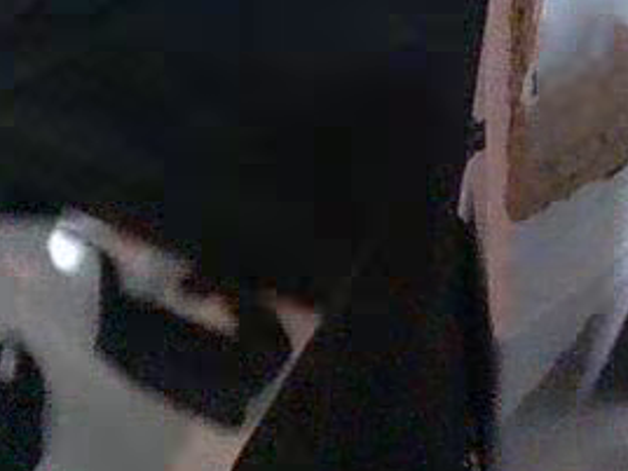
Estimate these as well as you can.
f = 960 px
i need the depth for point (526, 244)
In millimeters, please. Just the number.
72
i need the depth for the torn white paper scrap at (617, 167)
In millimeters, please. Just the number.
68
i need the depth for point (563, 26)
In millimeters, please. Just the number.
64
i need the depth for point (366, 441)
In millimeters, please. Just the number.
66
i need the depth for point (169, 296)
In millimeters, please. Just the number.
683
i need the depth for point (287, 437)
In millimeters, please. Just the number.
69
